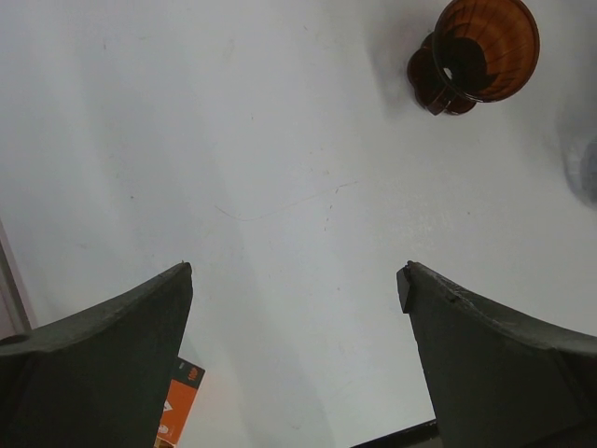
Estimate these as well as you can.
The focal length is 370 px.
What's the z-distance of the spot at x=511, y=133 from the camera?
I'd say 43.3 centimeters.

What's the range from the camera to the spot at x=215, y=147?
Estimated at 40.7 centimeters.

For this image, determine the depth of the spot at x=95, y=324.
Somewhere near 8.5 centimeters.

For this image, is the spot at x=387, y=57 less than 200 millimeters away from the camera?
no

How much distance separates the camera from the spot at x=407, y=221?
That's 43.0 centimeters.

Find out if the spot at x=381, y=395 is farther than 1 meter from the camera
no

